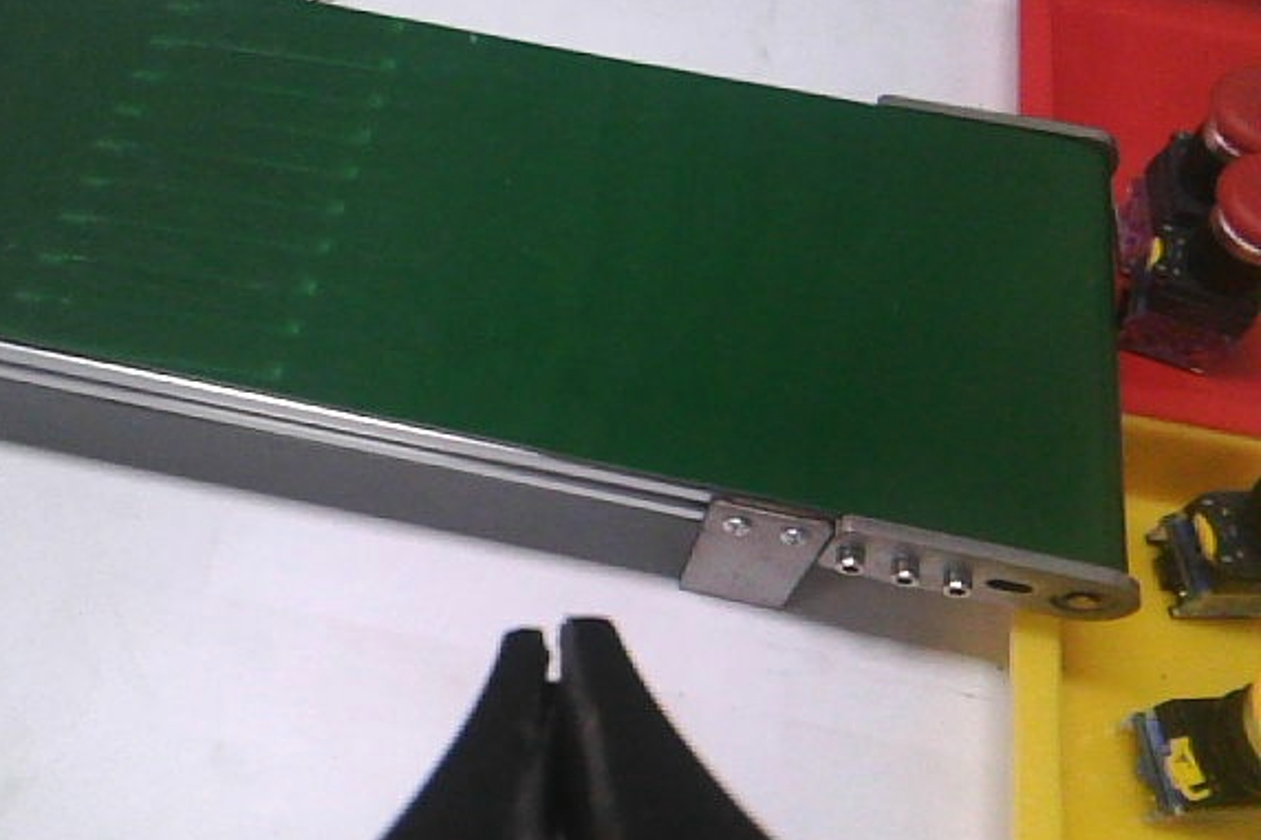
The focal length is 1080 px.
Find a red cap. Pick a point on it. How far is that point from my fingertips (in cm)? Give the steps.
Where the fingertips would meet: pixel (576, 710), depth: about 11.7 cm
Red cap: pixel (1233, 120), depth: about 34.8 cm
Ahead = object depth - fingertip depth = 34.8 - 11.7 = 23.1 cm
Right of the fingertips: about 21.5 cm
Down from the fingertips: about -12.5 cm
Total distance = sqrt(ahead^2 + right^2 + down^2) = sqrt(23.1^2 + 21.5^2 + (-12.5)^2) = 33.9 cm
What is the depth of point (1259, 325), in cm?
39.8
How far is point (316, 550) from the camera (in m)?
0.352
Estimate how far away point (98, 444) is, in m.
0.353
